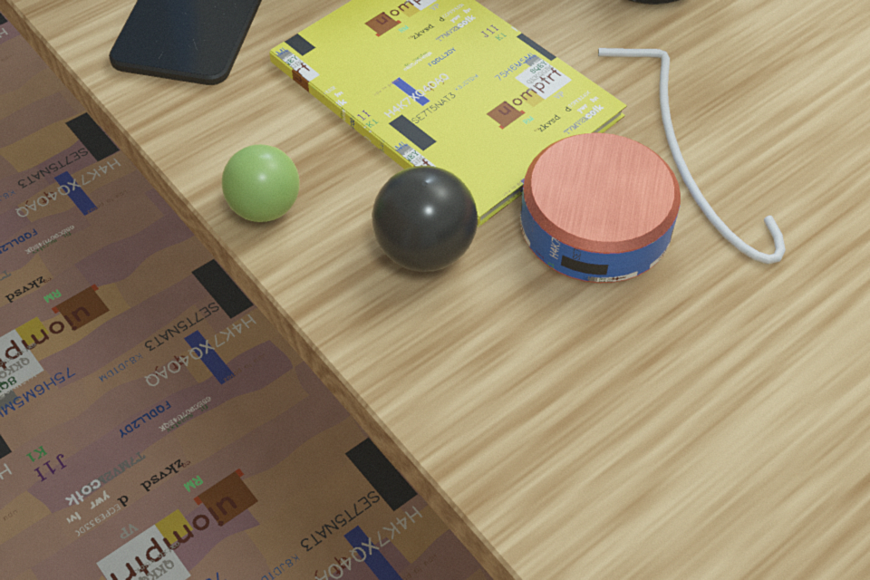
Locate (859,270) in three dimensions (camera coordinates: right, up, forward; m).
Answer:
(0.233, 0.011, 0.655)

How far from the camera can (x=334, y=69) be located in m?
0.731

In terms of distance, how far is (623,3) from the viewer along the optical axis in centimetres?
78.1

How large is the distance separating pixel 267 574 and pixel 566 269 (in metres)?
0.795

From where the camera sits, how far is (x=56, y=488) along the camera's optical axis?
1.379m

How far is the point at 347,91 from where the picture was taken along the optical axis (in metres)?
0.719

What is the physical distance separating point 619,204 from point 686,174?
7.3cm

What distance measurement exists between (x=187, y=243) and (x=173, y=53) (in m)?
0.871

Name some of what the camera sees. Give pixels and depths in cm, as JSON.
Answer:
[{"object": "book", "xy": [446, 89], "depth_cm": 72.1}]

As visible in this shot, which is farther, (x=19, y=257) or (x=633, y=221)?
(x=19, y=257)

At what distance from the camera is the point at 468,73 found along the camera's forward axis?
2.392 ft

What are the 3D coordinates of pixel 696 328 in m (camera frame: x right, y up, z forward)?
(0.138, -0.020, 0.632)

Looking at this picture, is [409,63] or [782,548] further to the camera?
[409,63]

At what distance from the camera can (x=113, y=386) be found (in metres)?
1.460

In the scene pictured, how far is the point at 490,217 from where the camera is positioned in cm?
67.5

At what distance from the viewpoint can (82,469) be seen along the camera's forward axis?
1394mm

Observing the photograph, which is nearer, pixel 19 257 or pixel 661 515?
pixel 661 515

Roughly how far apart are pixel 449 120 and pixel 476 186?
0.053 metres
